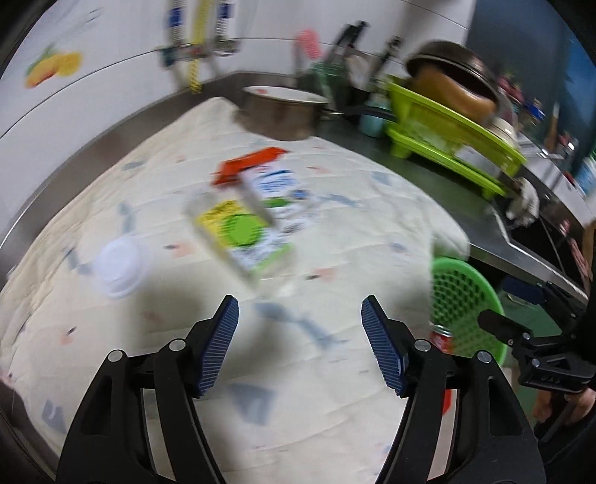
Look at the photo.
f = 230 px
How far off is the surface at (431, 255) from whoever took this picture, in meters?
Maybe 0.315 meters.
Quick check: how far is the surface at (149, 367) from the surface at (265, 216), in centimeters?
Roughly 22.4 centimeters in a straight line.
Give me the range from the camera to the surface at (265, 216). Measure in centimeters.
Somewhere near 27.0 centimeters.
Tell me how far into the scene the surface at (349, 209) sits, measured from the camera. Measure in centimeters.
The camera is 34.0 centimeters from the surface at (349, 209).
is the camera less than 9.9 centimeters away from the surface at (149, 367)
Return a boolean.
true
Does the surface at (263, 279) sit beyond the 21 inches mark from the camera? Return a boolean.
false
